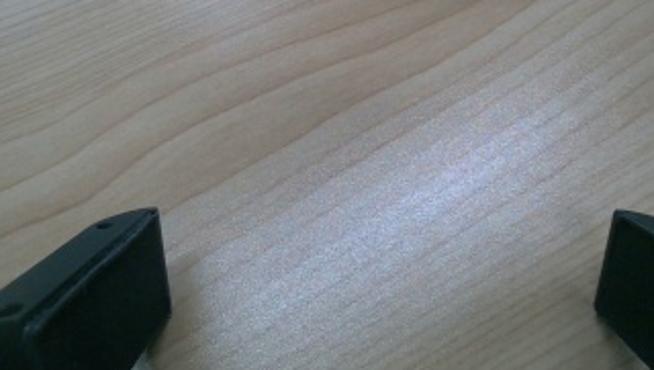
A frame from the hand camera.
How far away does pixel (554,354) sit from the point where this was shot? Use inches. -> 3.6 inches
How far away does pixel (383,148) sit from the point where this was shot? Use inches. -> 4.6 inches
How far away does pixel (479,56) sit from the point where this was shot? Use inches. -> 5.1 inches
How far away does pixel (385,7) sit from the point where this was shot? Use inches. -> 5.5 inches
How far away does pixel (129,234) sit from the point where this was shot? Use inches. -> 3.0 inches
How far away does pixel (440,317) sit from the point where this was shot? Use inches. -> 3.8 inches
